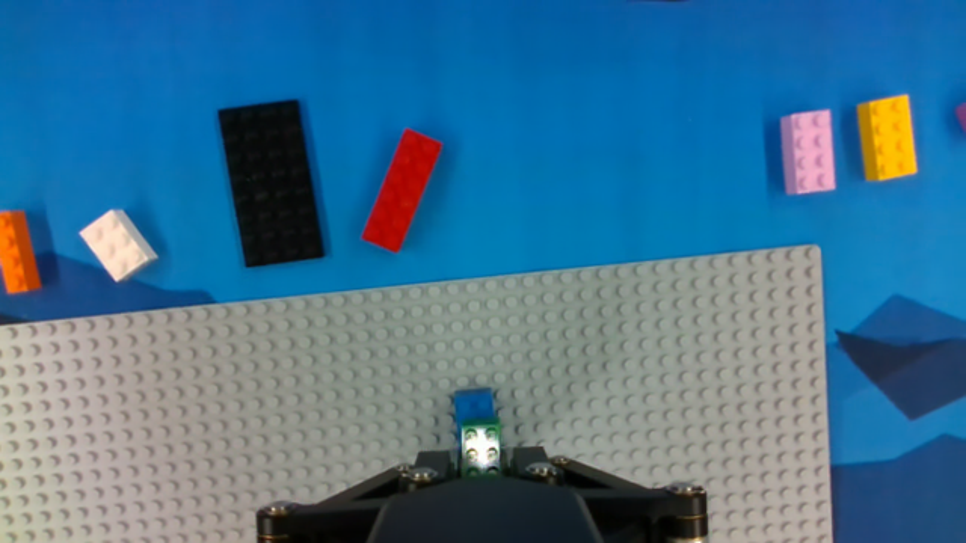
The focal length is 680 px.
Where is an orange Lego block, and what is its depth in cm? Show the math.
Location: (18, 263)
Endpoints: (6, 211), (24, 292)
Apparent size = √((24 − 6)² + (292 − 211)²) = 83 px
Real size ≈ 3.2 cm
Distance = focal length × real size / apparent size = 680 × 3.2 / 83 = 26.2 cm
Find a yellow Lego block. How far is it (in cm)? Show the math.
Location: (883, 113)
Endpoints: (882, 99), (892, 178)
Apparent size = √((892 − 882)² + (178 − 99)²) = 80 px
Real size ≈ 3.2 cm
Distance = focal length × real size / apparent size = 680 × 3.2 / 80 = 27.2 cm
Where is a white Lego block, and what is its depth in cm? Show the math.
Location: (112, 236)
Endpoints: (99, 219), (138, 271)
Apparent size = √((138 − 99)² + (271 − 219)²) = 65 px
Real size ≈ 2.5 cm
Distance = focal length × real size / apparent size = 680 × 2.5 / 65 = 26.2 cm
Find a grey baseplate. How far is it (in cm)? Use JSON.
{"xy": [189, 414], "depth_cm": 28.6}
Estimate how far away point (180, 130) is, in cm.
27.5
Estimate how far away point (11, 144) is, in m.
0.27
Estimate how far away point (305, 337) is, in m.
0.28
